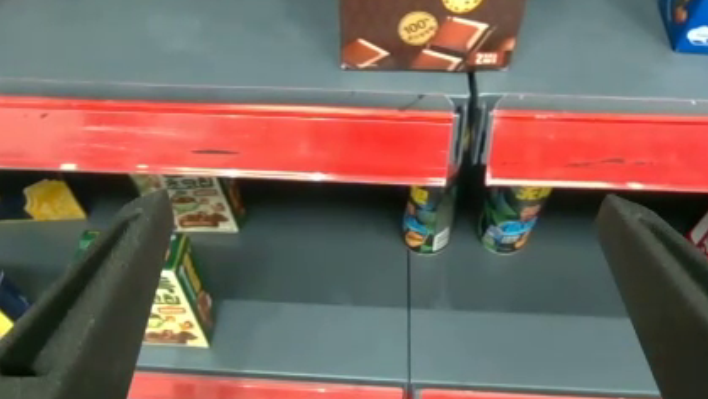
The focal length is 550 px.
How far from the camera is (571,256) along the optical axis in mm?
642

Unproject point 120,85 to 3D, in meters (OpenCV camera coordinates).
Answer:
(-0.127, -0.062, 0.303)

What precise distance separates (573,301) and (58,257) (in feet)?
2.081

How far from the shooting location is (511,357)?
563 mm

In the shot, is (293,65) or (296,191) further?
(296,191)

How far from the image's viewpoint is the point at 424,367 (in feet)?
1.824

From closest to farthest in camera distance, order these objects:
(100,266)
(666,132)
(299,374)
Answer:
1. (100,266)
2. (666,132)
3. (299,374)

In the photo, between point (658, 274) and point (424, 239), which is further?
point (424, 239)

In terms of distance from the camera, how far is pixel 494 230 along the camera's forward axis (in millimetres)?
627

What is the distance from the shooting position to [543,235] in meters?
0.662

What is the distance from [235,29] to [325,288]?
1.182 feet

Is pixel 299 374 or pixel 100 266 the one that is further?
pixel 299 374

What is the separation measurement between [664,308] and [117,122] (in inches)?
11.52

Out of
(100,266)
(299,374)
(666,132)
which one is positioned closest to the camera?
(100,266)

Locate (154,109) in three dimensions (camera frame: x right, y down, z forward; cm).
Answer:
(-11.0, -5.0, 30.6)

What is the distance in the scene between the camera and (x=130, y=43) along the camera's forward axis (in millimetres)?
320

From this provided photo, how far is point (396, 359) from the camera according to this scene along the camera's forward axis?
1.844 feet

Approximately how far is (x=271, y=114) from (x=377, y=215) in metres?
0.390

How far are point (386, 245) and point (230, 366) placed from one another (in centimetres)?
22.2

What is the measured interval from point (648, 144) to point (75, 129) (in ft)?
1.051

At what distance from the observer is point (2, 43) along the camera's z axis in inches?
12.64

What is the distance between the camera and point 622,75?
303 millimetres

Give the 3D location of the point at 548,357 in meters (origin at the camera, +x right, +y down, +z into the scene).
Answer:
(0.201, 0.163, 0.564)
